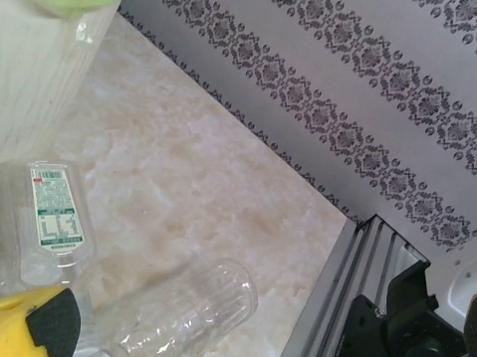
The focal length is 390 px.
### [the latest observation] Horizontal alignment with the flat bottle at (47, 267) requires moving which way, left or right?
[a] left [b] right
[a]

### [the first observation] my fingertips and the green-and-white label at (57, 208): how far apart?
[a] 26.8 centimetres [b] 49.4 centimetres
[a]

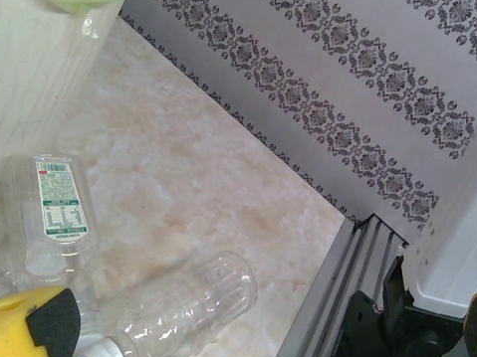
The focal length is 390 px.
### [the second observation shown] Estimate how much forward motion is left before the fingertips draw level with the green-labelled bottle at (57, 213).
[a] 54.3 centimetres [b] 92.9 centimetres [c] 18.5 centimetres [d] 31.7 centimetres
[c]

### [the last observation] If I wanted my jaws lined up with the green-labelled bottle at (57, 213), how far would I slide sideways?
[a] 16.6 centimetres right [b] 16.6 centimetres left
[b]

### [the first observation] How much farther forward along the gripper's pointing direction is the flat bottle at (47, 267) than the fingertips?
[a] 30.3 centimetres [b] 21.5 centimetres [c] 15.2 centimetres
[c]

